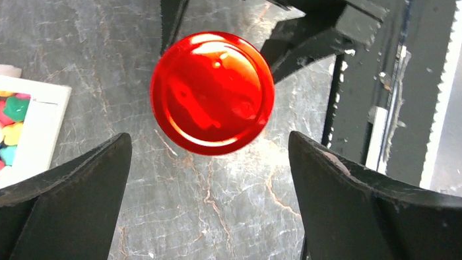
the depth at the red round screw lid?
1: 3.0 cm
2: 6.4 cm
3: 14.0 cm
3
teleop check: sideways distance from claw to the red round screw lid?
right: 0.2 cm
